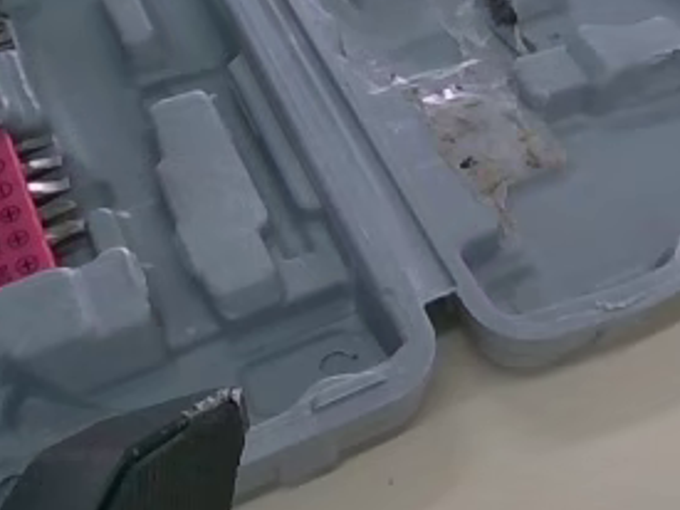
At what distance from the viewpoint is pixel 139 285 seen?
22.1 centimetres

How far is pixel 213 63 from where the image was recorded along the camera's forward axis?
0.272 m

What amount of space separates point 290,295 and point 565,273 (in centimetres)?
6.4

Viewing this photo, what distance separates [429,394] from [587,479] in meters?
0.040

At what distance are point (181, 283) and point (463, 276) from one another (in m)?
0.065

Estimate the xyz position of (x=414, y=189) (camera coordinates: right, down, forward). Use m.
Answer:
(0.017, -0.015, 0.227)

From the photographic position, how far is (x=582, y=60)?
0.256 meters

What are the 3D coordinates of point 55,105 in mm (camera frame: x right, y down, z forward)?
(-73, -38, 272)

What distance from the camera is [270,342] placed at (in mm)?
221

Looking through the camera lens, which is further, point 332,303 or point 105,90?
point 105,90

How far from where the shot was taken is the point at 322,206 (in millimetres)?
230

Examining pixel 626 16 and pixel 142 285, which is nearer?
pixel 142 285

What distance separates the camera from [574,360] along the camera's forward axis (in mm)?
220

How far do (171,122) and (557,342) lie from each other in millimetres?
109

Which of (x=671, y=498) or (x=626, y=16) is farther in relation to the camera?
(x=626, y=16)

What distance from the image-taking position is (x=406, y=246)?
218 millimetres

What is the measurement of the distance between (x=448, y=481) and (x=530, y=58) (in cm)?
11.7

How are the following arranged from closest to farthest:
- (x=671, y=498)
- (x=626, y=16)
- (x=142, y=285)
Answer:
(x=671, y=498)
(x=142, y=285)
(x=626, y=16)

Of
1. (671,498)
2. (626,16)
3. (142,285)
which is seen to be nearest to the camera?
(671,498)

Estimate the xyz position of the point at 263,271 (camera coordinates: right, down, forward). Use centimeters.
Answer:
(-1.6, 0.4, 22.1)

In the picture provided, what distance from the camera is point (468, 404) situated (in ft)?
0.710

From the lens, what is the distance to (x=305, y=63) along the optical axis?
0.256 m

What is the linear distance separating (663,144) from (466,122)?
52 mm
